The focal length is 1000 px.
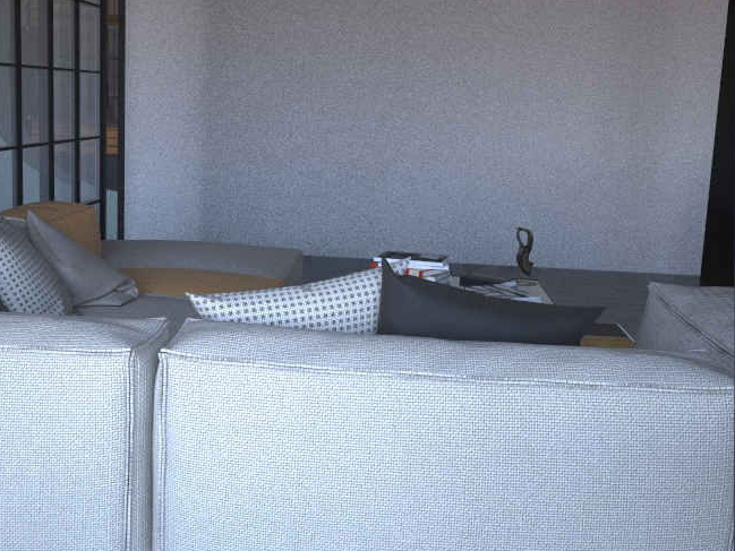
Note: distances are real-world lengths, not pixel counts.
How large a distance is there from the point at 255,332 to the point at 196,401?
0.18 m

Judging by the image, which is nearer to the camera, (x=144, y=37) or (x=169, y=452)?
(x=169, y=452)

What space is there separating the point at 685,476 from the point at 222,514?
793 millimetres

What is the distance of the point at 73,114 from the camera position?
5325 millimetres

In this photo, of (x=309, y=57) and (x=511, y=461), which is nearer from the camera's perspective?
(x=511, y=461)

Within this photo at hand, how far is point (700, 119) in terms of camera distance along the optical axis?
22.1 ft

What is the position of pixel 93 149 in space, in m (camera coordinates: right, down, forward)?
(-1.59, -0.73, 5.72)

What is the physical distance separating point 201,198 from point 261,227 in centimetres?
47

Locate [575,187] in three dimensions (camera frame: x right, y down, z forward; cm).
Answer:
(139, -59, 683)

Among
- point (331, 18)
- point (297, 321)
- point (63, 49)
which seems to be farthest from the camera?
point (331, 18)

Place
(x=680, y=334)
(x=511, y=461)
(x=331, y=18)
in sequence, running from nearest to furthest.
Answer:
(x=511, y=461), (x=680, y=334), (x=331, y=18)

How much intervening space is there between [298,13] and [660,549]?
551 centimetres

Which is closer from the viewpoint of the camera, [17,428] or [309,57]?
[17,428]

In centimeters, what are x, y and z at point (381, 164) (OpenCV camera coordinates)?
(9, -76, 685)

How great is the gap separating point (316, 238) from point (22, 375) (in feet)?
17.1

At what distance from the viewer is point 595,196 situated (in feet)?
22.4

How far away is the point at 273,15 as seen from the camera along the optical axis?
6.70 m

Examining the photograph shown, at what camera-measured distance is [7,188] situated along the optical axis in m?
4.47

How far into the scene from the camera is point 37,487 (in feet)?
5.80

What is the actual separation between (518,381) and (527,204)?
522 cm

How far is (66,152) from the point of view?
5248 mm

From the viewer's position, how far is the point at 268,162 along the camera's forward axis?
271 inches

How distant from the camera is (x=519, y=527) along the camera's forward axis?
68.2 inches
